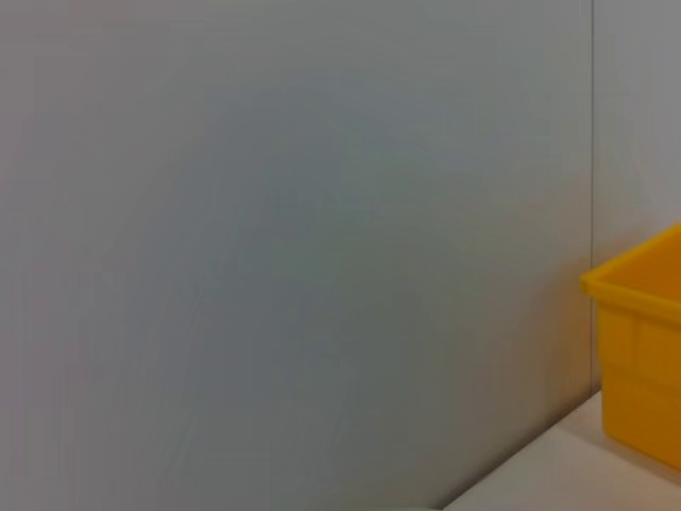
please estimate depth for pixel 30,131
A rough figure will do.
0.22 metres.
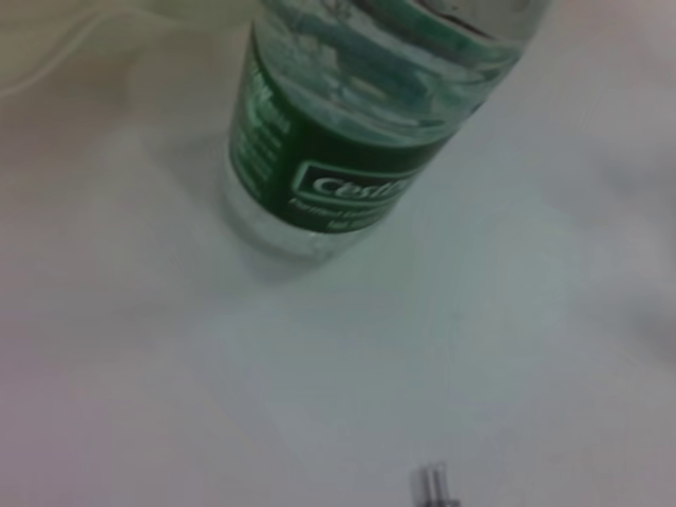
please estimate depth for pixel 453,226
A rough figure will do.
0.24 metres.
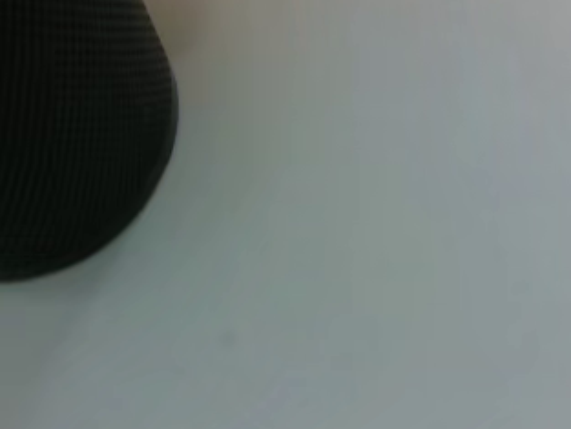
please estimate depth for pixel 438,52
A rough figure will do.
0.26 metres.
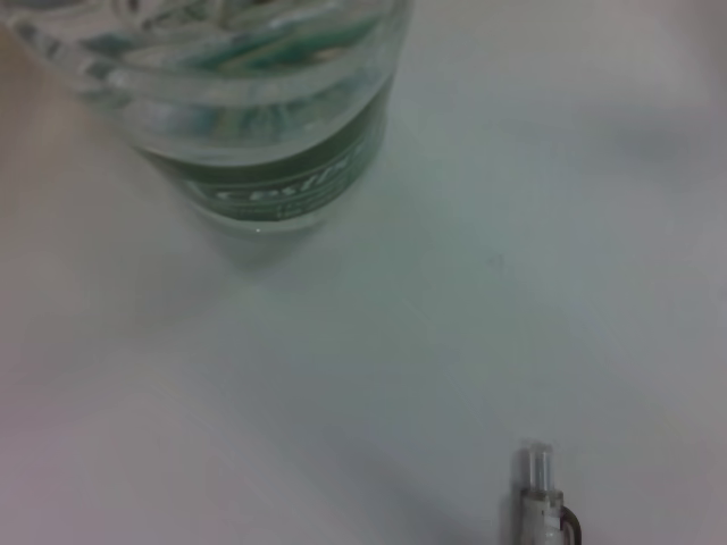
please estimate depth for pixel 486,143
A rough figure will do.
0.20 metres.
